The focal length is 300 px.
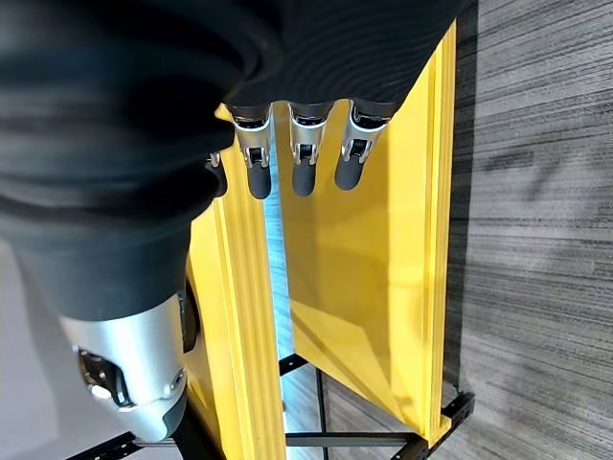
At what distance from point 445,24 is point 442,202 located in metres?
0.437

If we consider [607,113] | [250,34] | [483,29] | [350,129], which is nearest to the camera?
[250,34]

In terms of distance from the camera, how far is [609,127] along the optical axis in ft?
1.357

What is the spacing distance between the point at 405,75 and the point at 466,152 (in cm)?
57.6

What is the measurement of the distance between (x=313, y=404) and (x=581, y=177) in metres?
1.030

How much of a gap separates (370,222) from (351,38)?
0.509 metres

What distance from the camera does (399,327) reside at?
1.798 feet

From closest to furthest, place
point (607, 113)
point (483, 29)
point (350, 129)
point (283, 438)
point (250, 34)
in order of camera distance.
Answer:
point (250, 34)
point (350, 129)
point (283, 438)
point (607, 113)
point (483, 29)

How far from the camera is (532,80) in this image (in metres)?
0.470

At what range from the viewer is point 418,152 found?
1.491ft

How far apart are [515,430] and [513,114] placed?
0.590 meters

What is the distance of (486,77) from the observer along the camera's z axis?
20.28 inches

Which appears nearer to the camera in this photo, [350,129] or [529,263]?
[350,129]

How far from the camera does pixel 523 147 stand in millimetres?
496

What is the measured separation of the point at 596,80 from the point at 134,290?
0.625 m

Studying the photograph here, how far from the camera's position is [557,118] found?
17.94 inches

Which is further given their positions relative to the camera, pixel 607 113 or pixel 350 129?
pixel 607 113

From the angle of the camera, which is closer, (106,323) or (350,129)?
(106,323)

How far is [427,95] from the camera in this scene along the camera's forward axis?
16.83 inches

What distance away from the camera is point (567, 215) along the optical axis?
1.542 feet

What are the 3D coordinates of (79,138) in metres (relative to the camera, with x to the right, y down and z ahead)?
(-0.031, -0.015, 0.043)

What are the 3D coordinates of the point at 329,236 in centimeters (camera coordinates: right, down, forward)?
(8.1, -1.8, 65.0)

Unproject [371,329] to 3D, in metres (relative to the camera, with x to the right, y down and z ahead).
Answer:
(0.158, 0.169, 0.605)
